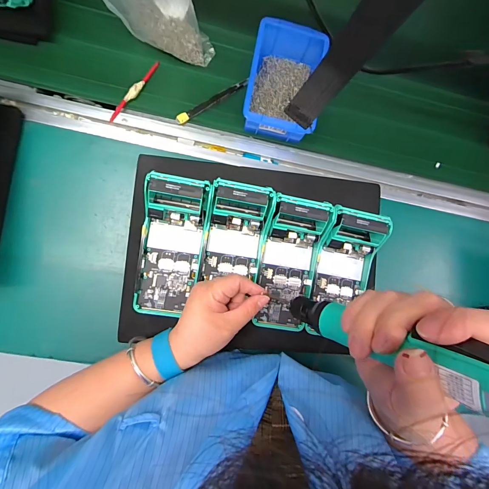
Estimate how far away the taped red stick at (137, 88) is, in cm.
40.8
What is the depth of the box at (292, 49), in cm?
41.8
